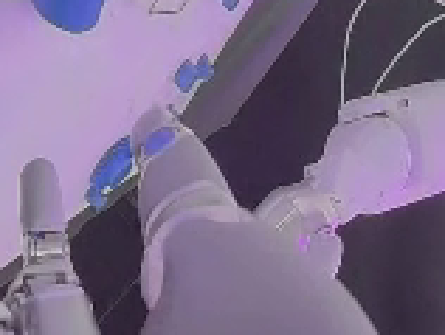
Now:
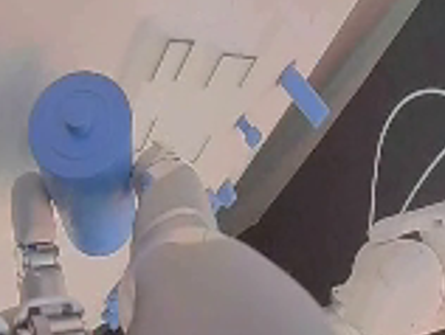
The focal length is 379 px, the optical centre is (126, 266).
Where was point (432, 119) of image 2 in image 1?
[400, 11]
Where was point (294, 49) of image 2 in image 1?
out of view
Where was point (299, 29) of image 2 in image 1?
out of view
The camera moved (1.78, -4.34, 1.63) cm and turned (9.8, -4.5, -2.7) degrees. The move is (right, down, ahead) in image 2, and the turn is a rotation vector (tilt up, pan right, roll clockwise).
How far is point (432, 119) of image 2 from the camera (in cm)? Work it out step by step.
Same point in image 1: (400, 11)
Lens distortion: too large to triangulate
Depth by eye ≈ 55.7 cm
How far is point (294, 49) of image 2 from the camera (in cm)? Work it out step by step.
Same point in image 1: out of view, so can't triangulate
Depth by eye ≈ 25.8 cm
